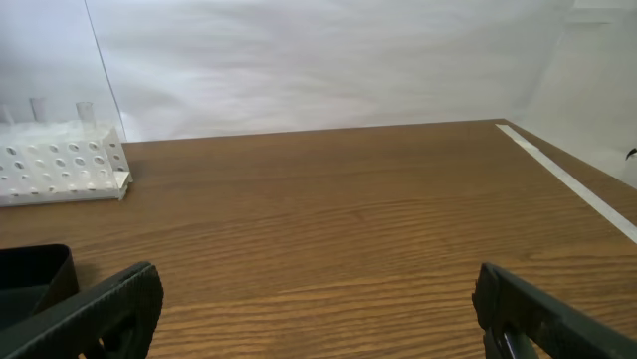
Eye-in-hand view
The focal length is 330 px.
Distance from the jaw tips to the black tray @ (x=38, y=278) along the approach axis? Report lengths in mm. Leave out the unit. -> 117
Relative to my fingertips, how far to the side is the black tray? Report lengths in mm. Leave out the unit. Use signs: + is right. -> -271
